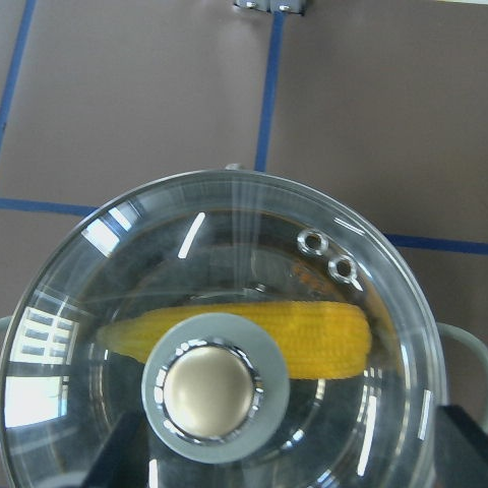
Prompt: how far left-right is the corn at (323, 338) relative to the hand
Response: It comes to 3.2 centimeters to the right.

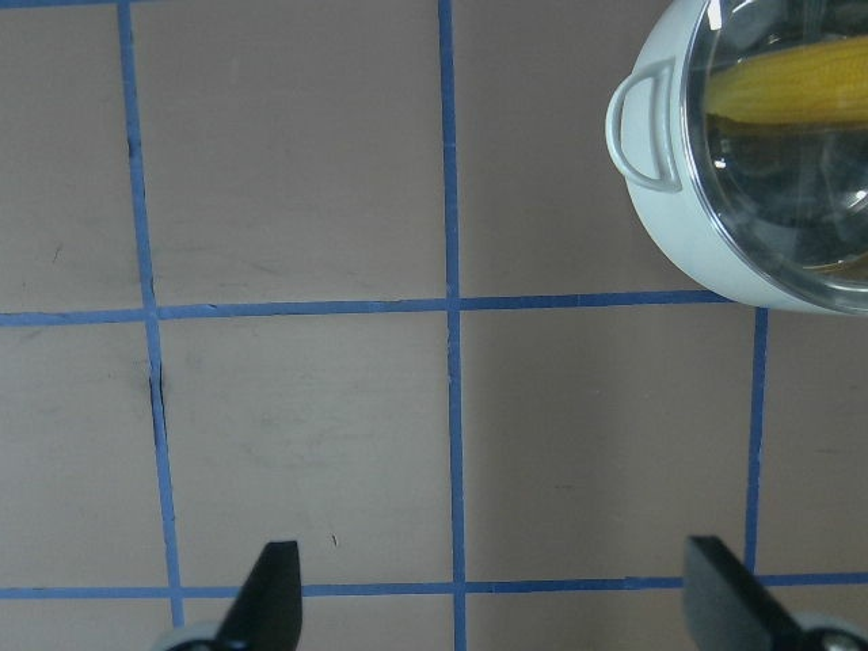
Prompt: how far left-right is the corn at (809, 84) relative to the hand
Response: It comes to 21.3 centimeters to the right.

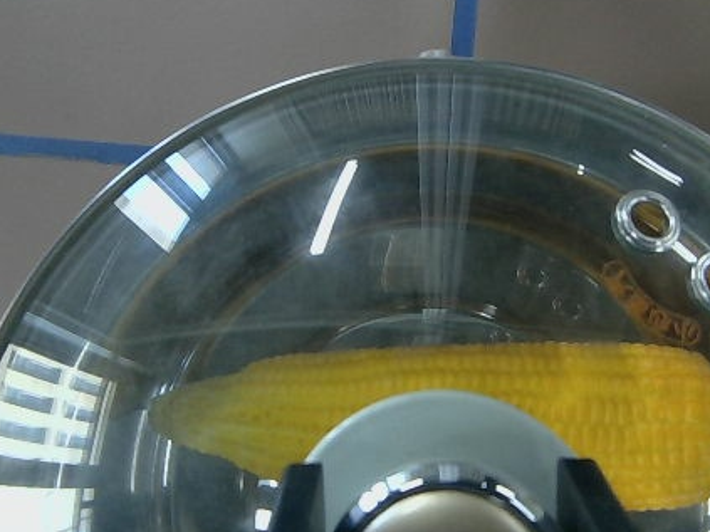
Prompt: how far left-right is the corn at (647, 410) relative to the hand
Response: It comes to 6.6 centimeters to the right.

